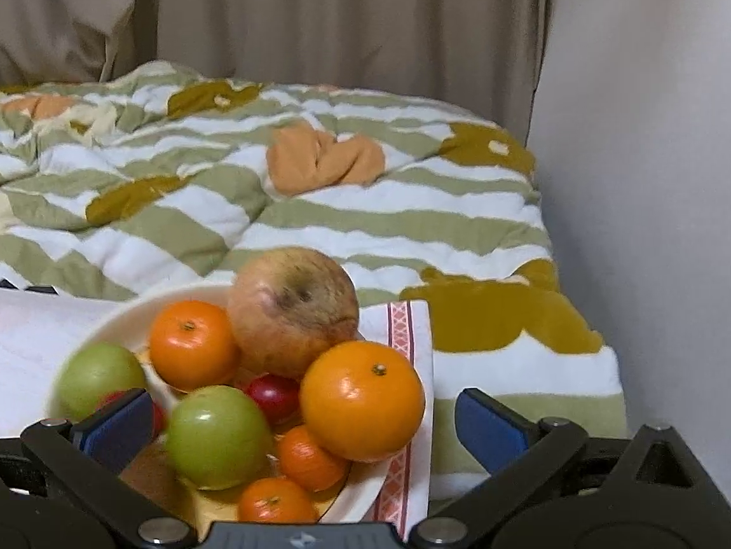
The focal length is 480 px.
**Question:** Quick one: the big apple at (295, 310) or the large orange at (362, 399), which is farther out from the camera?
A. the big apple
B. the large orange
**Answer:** A

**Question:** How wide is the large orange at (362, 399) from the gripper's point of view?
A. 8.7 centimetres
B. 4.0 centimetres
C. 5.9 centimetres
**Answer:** C

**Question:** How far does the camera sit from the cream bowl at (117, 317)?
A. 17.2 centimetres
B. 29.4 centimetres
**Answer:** B

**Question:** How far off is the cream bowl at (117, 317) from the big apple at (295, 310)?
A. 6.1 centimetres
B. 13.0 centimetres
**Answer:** B

